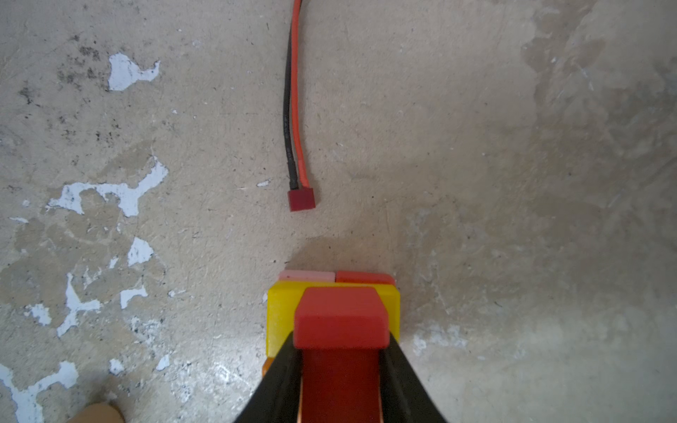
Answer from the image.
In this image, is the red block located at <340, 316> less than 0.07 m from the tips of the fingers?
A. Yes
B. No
A
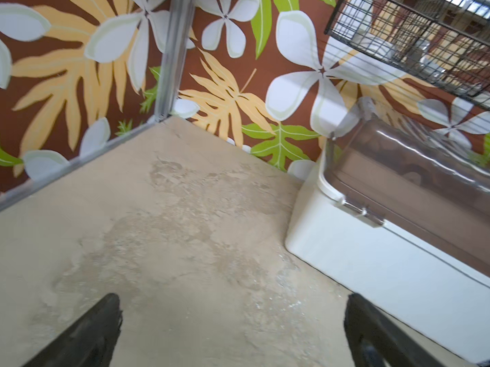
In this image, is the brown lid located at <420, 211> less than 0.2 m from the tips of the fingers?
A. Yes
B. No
B
